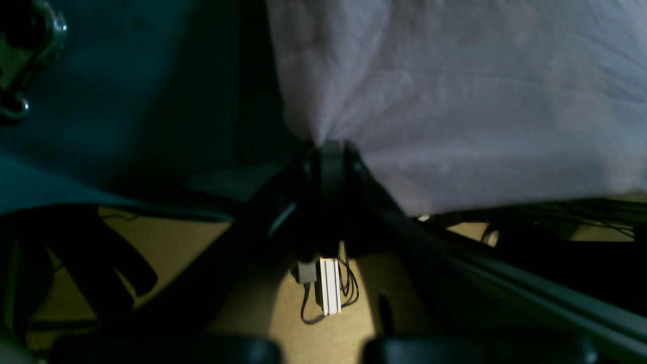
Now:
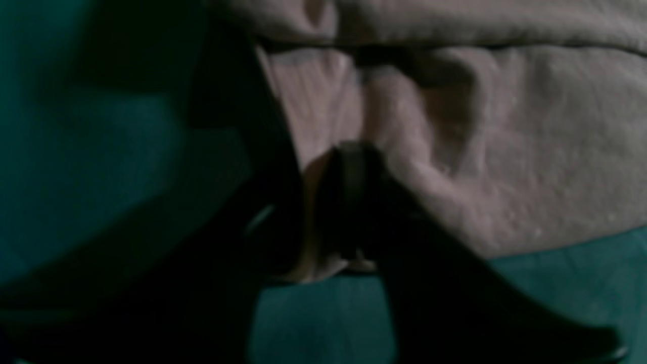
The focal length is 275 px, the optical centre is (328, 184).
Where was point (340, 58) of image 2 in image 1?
out of view
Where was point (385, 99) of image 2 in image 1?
out of view
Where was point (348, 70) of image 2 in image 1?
out of view
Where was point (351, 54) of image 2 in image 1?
out of view
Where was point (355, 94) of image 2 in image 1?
out of view
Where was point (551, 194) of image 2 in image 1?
out of view
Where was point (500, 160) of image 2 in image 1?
out of view
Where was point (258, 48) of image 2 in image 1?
out of view
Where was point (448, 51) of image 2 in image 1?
out of view
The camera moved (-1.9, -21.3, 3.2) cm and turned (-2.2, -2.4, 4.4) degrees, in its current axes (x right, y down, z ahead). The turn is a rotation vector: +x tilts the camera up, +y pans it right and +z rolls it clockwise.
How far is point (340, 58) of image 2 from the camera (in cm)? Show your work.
In image 1: out of view, so can't triangulate
Estimated depth ≈ 10.4 cm
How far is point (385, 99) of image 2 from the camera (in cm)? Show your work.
In image 1: out of view, so can't triangulate
Estimated depth ≈ 11.0 cm
